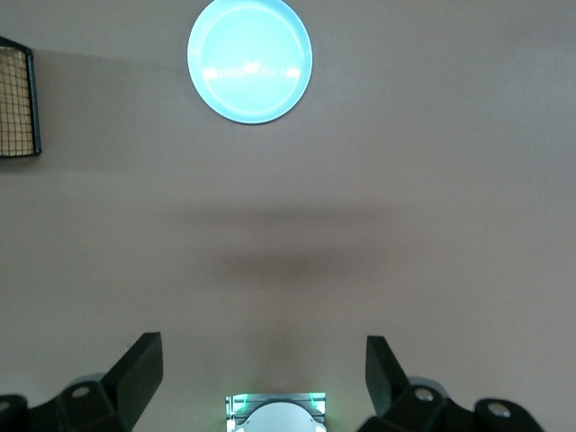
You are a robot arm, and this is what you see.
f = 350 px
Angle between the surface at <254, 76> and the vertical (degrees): 90 deg
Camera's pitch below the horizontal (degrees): 76 deg
